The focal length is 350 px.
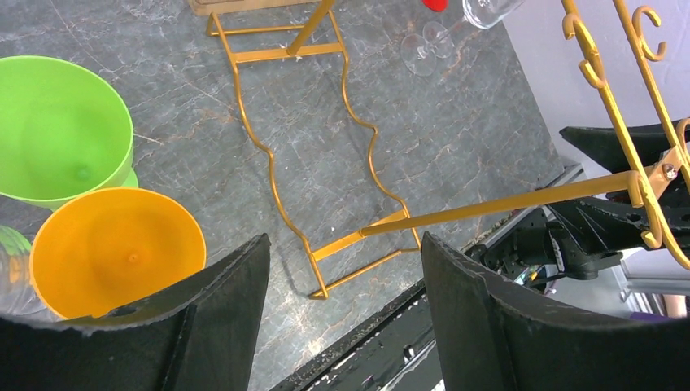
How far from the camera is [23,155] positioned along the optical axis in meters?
0.239

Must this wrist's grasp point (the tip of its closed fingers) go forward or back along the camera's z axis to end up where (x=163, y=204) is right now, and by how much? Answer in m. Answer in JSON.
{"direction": "forward", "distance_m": 0.080}

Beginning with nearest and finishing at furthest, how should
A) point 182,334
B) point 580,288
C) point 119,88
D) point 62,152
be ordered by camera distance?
1. point 182,334
2. point 62,152
3. point 119,88
4. point 580,288

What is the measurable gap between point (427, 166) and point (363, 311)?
0.798 ft

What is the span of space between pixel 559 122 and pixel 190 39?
73.3 cm

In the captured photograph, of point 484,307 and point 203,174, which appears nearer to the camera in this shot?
point 484,307

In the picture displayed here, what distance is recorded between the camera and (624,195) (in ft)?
1.167

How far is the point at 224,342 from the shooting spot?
0.093 meters

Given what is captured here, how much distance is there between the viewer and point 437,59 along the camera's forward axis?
610 mm

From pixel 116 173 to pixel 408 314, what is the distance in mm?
399

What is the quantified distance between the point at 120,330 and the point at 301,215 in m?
0.386

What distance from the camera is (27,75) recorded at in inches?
8.10

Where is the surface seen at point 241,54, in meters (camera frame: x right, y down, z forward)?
(-0.120, -0.156, 0.383)

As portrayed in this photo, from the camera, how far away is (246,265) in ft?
0.365

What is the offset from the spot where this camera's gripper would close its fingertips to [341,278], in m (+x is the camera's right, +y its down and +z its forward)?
(-0.010, 0.084, 0.297)

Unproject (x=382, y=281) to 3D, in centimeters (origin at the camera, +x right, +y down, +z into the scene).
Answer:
(4.3, 11.4, 47.8)

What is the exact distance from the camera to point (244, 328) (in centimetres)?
11.1

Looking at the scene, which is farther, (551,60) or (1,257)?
(551,60)

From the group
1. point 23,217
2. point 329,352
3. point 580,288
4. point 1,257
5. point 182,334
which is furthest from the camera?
point 580,288

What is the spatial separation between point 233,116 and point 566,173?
2.275 feet

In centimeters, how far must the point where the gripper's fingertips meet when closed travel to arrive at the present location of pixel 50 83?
21.4

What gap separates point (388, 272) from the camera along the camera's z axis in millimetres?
485

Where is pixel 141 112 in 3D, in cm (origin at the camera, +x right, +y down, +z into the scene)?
(-22.0, -9.0, 36.9)

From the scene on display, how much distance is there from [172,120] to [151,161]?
0.166 ft

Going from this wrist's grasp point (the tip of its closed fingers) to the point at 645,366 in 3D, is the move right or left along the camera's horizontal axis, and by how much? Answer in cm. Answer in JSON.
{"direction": "right", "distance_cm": 3.7}

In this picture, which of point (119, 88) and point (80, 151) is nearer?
point (80, 151)

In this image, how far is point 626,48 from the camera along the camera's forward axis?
0.633 m
